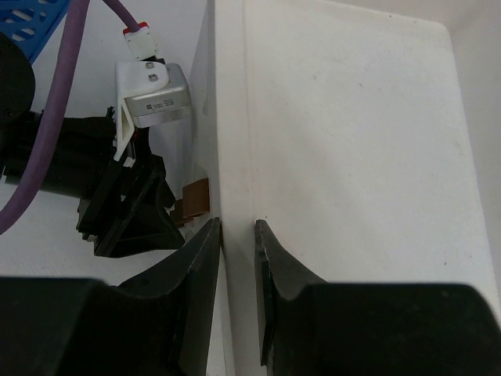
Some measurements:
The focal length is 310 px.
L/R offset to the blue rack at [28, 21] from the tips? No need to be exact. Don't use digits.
Left ten inches
